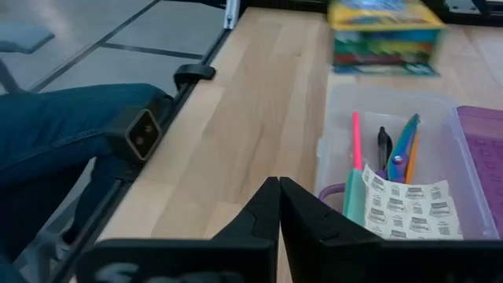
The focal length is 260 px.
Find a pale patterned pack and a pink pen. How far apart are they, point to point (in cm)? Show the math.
Pale patterned pack: at (409, 211), depth: about 19.5 cm
Pink pen: at (357, 141), depth: about 28.7 cm
Difference across the image: about 5.4 cm
Depth difference = 28.7 - 19.5 = 9.2 cm
Straight-line distance = sqrt(difference across the image^2 + depth difference^2) = sqrt(5.4^2 + 9.2^2) = 10.7 cm
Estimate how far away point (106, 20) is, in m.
2.43
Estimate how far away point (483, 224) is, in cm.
19.4
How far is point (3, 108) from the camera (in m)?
0.56
